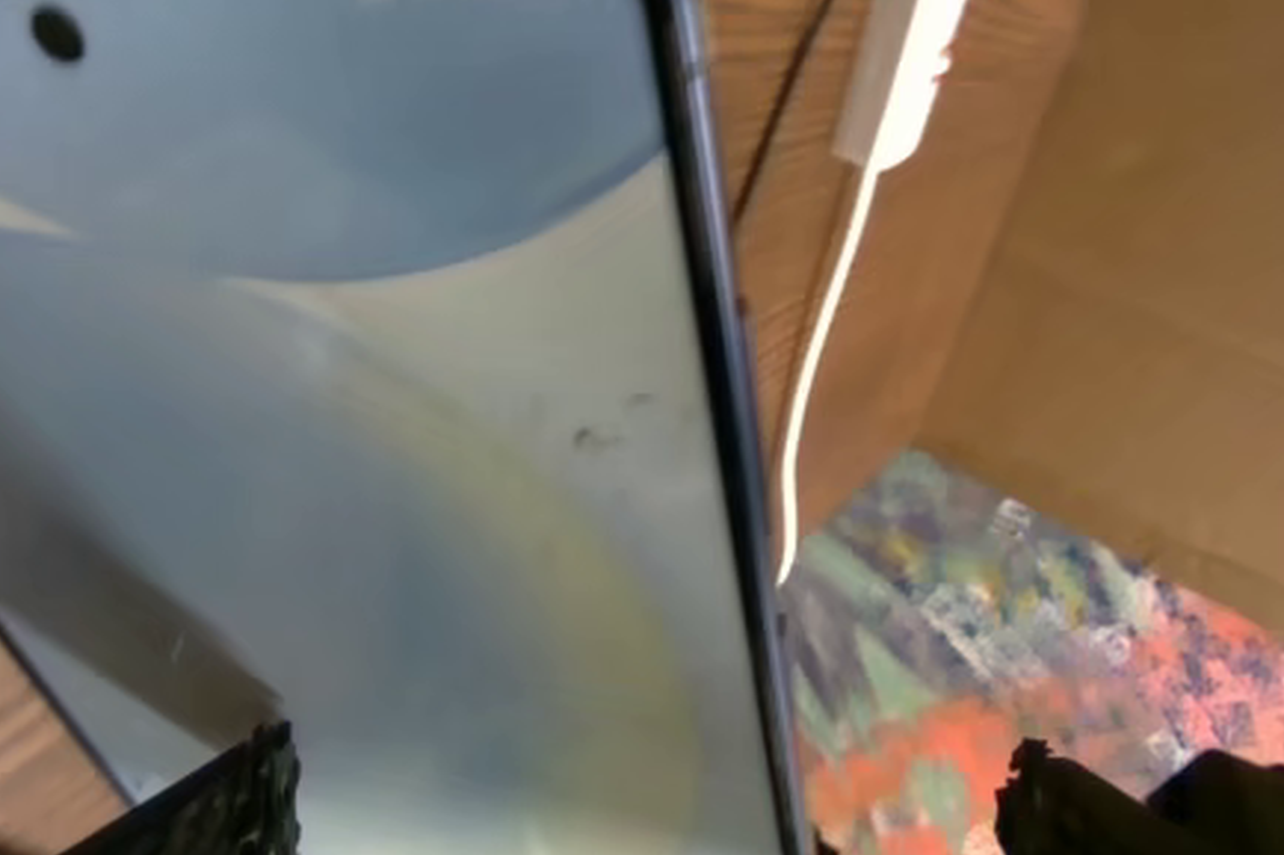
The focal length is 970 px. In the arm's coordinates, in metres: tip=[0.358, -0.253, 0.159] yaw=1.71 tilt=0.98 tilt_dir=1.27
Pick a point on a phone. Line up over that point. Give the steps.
Phone: pixel (415, 374)
Going straight down, the gripper lands at: (655, 794)
Offset right in the picture ≈ -0.001 m
Offset up in the picture ≈ 0.045 m
Picture right, in the arm's axes = (cos(yaw), sin(yaw)) = (cos(1.71), sin(1.71)) = (-0.139, 0.990)
Picture up, in the arm's axes = (-sin(yaw), cos(yaw)) = (-0.990, -0.139)
Move = offset right · picture right + offset up · picture up = -0.001 · (-0.139, 0.990) + 0.045 · (-0.990, -0.139) = (-0.044, -0.007) m
Target = tip + move = (0.358, -0.253) + (-0.044, -0.007) = (0.314, -0.260) m
Length of the move = √((-0.044)² + (-0.007)²) = 0.045 m
Lined up before moving (within 0.02 m)? 0.045 ≥ 0.02, so no
